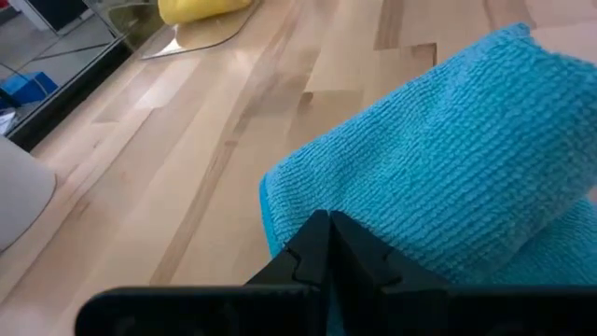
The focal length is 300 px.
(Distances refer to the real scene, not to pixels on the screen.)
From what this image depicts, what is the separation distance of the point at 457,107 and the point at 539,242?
0.163 feet

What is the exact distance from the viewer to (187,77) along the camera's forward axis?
0.945 feet

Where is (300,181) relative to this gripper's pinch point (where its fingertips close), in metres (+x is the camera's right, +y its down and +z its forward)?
(-0.010, -0.015, 0.003)

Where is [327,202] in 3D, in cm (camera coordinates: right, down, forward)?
(0.9, 1.1, 10.7)

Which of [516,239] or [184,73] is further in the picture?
[184,73]

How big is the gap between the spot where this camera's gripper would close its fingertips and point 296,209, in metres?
0.01

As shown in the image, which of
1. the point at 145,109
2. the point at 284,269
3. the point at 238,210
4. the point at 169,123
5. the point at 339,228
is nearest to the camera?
the point at 284,269

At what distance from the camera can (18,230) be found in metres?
0.20

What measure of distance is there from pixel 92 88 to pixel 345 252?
1.260ft

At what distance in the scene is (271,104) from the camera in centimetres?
21.8

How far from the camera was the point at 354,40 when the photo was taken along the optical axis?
0.24 metres

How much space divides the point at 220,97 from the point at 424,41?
16.0 centimetres

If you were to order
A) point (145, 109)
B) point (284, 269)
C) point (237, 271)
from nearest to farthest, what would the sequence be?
point (284, 269) → point (237, 271) → point (145, 109)

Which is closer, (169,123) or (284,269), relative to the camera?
(284,269)

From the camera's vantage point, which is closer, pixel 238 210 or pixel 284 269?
pixel 284 269

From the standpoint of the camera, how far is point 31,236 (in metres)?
0.20

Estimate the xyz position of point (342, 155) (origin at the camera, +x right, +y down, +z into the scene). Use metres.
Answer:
(0.015, -0.005, 0.109)

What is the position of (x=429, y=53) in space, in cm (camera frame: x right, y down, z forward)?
(8.6, -7.8, 20.0)

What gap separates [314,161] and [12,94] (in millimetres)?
3624

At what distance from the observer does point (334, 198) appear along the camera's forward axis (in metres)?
0.11

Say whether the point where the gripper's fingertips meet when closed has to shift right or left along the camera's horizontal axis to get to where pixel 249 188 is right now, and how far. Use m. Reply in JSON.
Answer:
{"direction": "left", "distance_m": 0.039}

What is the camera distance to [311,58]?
0.795 feet

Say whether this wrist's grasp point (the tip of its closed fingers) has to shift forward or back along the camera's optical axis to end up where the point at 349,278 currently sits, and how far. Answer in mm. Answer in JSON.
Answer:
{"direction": "back", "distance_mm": 33}

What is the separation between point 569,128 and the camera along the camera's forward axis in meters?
0.08

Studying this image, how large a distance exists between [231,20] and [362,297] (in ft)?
1.18

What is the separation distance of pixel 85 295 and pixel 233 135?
0.402 ft

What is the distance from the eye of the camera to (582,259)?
0.301 ft
